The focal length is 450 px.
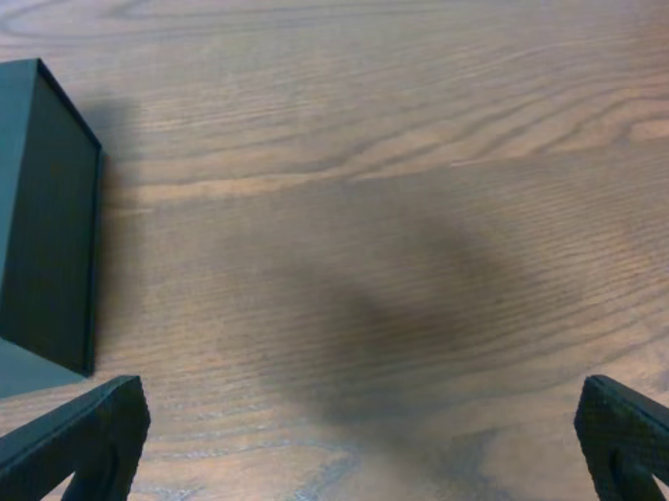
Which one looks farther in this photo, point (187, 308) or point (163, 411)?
point (187, 308)

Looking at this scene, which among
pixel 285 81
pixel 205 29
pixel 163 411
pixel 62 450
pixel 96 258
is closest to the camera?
pixel 62 450

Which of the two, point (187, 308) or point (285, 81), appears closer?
point (187, 308)

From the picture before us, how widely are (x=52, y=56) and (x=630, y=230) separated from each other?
49.6 centimetres

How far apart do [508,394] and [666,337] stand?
106mm

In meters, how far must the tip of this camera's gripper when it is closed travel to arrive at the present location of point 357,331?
0.18

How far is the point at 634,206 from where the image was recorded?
12.06 inches

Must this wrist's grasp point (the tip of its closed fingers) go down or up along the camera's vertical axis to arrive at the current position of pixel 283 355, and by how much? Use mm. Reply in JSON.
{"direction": "down", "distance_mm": 27}

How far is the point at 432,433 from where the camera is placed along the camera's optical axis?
0.24 metres

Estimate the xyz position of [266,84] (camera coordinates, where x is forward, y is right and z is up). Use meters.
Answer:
(0.383, -0.056, 0.140)

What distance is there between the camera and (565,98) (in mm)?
361

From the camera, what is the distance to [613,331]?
0.26 metres

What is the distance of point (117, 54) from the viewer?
1.347 ft

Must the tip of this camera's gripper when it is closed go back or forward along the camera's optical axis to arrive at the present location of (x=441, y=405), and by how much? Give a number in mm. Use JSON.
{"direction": "forward", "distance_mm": 153}

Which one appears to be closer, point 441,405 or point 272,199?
point 441,405

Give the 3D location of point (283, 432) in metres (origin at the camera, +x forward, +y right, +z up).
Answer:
(0.246, -0.027, -0.098)

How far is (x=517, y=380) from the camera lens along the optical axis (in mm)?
252

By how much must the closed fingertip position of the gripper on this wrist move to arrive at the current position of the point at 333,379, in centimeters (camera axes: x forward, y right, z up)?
(16.4, -0.5, -3.9)

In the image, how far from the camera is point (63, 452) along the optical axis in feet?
0.24

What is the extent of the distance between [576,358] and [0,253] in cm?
30.2

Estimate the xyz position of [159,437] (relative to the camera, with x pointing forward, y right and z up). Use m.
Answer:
(0.248, -0.094, -0.101)

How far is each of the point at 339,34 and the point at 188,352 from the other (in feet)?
1.01

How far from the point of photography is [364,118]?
0.36 meters

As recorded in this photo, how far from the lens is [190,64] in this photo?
1.313 ft

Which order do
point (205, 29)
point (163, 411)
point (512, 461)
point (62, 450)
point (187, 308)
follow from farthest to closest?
point (205, 29) > point (187, 308) > point (163, 411) > point (512, 461) > point (62, 450)

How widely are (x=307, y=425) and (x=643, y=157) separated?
1.012 feet

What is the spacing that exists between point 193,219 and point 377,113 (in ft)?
0.54
